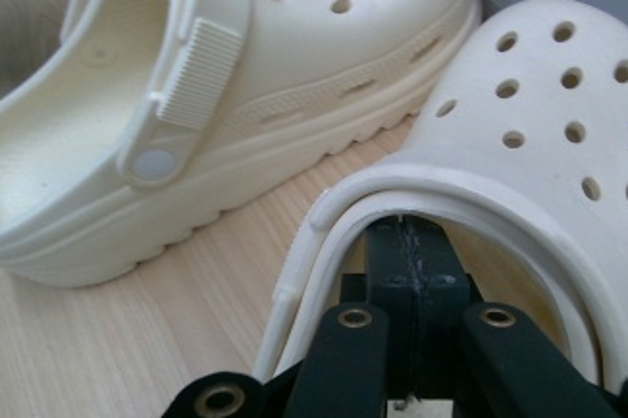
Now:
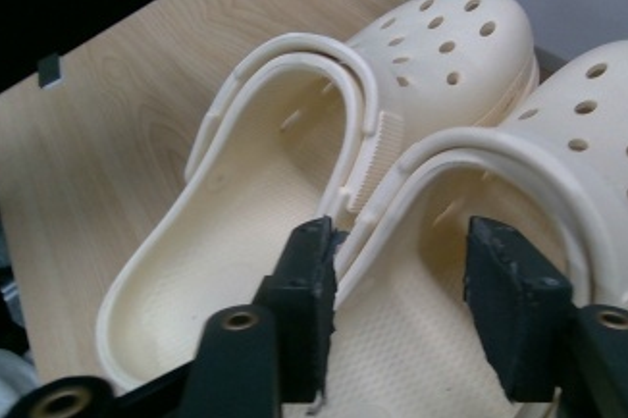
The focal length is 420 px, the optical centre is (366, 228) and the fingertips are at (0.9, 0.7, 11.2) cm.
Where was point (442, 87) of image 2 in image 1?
[324, 12]
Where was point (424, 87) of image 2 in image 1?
[300, 7]
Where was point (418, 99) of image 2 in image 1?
[289, 19]
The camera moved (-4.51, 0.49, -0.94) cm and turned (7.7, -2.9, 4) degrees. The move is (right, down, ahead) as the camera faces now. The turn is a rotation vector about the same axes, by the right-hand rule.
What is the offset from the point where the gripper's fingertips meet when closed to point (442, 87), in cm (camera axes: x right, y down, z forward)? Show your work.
In image 1: (324, 12)
Lens distortion: small
Without the rotation = (324, 12) rotated by (-7.7, 2.9, -4) degrees = (335, 82)
Parallax in x = 335 - 442 = -107 px
Pixels from centre = 335 - 366 = -31 px
Depth = (focal length · move right - pixels from centre · move ahead) / parallax = (420 · (-4.51) - (-31) · (-0.94)) / (-107) = (-1894.2 - 29.14) / (-107) = -1923.34 / (-107) = 18.0 cm
Right of the camera = (x - centre x) · depth / focal length = (442 - 366) · 18.0 / 420 = 3.3 cm
Down from the camera = (y - centre y) · depth / focal length = (87 - 228) · 18.0 / 420 = -6.0 cm
From the fingertips = (right, down, depth) - fingertips = (3.3, -6.0, 18.0) - (0.9, 0.7, 11.2) = (2.4, -6.7, 6.8) cm
Would closing now pinch that exact spot? no
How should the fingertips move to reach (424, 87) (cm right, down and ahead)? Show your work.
In image 1: (300, 7)
Lens distortion: small
Without the rotation = (300, 7) rotated by (-7.7, 2.9, -4) degrees = (312, 80)
Parallax in x = 312 - 424 = -112 px
Pixels from centre = 312 - 366 = -54 px
Depth = (focal length · move right - pixels from centre · move ahead) / parallax = (420 · (-4.51) - (-54) · (-0.94)) / (-112) = (-1894.2 - 50.76) / (-112) = -1944.96 / (-112) = 17.4 cm
Right of the camera = (x - centre x) · depth / focal length = (424 - 366) · 17.4 / 420 = 2.4 cm
Down from the camera = (y - centre y) · depth / focal length = (87 - 228) · 17.4 / 420 = -5.8 cm
From the fingertips = (right, down, depth) - fingertips = (2.4, -5.8, 17.4) - (0.9, 0.7, 11.2) = (1.5, -6.5, 6.2) cm
Would closing now pinch that exact spot? no
